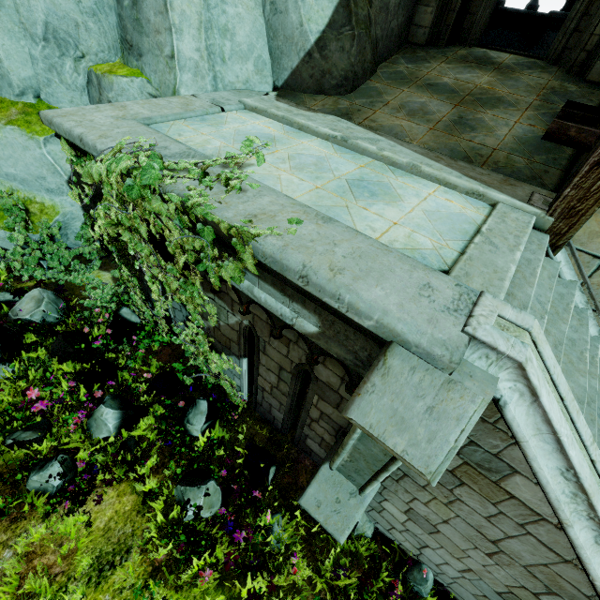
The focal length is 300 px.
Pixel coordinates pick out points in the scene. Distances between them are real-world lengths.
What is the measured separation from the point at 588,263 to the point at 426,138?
109 inches

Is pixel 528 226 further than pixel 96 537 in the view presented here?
No

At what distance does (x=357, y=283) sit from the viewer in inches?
85.2

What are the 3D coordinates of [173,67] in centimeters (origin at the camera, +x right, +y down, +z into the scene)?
(-210, -387, 499)

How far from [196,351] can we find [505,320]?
490 cm

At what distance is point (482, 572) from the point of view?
3.08m

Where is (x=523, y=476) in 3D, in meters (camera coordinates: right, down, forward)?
(1.56, 1.23, 2.10)

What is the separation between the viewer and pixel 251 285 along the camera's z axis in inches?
118

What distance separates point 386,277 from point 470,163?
3154mm

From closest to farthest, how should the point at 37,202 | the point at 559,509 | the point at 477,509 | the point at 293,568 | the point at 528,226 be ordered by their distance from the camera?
the point at 559,509
the point at 477,509
the point at 528,226
the point at 293,568
the point at 37,202

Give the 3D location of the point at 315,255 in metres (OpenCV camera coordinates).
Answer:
(0.12, -0.35, 2.34)

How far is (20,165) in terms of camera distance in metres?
5.82

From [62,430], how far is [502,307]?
216 inches

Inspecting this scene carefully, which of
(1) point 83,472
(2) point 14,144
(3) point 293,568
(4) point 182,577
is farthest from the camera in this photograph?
(2) point 14,144

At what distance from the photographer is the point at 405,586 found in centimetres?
378

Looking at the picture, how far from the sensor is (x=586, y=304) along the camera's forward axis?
361 centimetres

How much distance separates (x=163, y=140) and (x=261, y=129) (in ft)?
4.99

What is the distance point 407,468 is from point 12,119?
27.8 feet

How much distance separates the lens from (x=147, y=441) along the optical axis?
186 inches

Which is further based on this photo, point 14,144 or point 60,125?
point 14,144

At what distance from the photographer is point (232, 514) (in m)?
4.12

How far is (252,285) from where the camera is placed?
2.99 metres

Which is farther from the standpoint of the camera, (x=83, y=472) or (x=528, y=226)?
(x=83, y=472)
